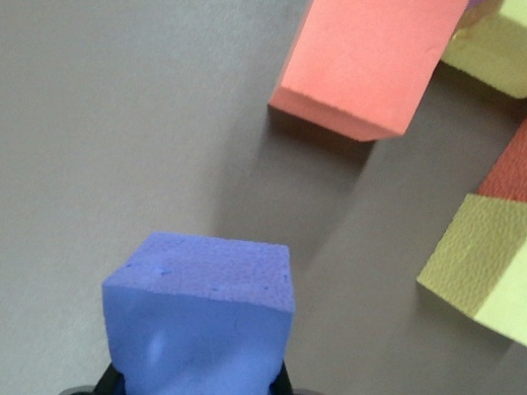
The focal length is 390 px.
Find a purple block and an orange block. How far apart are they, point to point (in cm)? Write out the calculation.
Purple block: pixel (199, 309), depth ≈ 12.1 cm
Orange block: pixel (366, 52), depth ≈ 16.3 cm
Difference across the image ≈ 12.0 cm
Depth difference = 16.3 − 12.1 = 4.2 cm
Straight-line distance = √(difference across the image² + depth difference²) = √(12.0² + 4.2²) = 12.7 cm
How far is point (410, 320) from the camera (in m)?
0.25
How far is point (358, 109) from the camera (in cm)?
16.8
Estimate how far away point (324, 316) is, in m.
0.25
